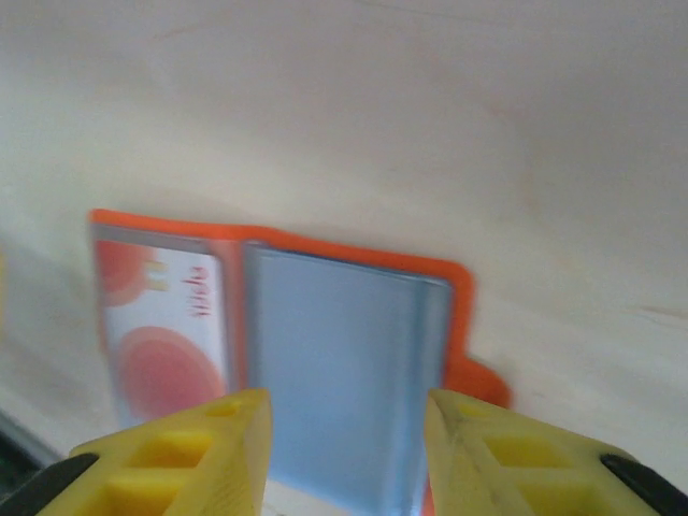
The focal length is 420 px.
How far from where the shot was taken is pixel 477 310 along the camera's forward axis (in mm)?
121

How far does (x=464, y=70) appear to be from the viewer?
0.106m

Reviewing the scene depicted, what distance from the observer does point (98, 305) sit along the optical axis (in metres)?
0.200

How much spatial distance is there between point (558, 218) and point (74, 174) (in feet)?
0.616

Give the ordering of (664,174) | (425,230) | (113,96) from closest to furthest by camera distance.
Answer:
(664,174)
(425,230)
(113,96)

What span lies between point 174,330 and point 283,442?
0.198ft

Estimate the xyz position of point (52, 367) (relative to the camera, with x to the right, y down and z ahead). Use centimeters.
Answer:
(-16.3, 6.1, 23.5)

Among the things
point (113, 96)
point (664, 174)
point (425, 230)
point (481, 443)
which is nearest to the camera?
point (481, 443)

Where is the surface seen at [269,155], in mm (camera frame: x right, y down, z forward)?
(-24, -33, 137)

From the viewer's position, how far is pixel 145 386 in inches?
7.24

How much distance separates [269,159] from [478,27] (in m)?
0.071

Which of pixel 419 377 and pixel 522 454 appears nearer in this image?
pixel 522 454

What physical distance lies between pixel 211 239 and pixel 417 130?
0.271 ft

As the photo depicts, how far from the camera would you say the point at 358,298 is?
0.426 feet

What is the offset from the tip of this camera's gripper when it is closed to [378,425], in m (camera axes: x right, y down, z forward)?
(0.011, 0.021, 0.044)

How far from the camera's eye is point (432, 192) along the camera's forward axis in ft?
0.386

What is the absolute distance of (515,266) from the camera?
0.114 m

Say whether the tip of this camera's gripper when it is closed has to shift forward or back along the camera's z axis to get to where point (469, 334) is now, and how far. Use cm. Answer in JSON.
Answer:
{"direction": "forward", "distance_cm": 3.0}

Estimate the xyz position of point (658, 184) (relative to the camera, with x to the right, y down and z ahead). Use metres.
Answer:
(0.072, -0.017, 0.095)

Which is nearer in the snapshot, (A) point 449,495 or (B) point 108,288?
(A) point 449,495

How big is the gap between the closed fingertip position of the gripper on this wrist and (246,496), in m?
0.028

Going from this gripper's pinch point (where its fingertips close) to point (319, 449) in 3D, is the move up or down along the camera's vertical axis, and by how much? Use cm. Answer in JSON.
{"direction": "down", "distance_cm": 3.6}

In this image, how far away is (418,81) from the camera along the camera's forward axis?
4.37 inches

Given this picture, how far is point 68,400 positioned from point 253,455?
8.49 inches

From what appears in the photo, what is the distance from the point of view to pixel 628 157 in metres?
0.096

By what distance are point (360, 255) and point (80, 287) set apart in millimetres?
150
